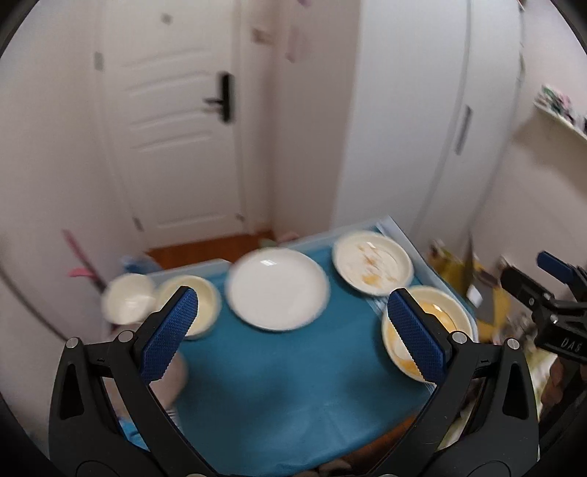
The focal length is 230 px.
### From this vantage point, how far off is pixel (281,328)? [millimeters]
311 millimeters

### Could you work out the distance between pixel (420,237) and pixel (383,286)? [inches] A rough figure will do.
23 inches

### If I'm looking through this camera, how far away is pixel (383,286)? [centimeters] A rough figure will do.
38 centimeters

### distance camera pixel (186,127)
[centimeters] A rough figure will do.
92 centimeters

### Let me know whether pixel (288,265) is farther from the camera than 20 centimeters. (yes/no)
Yes

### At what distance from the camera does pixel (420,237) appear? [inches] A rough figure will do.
33 inches

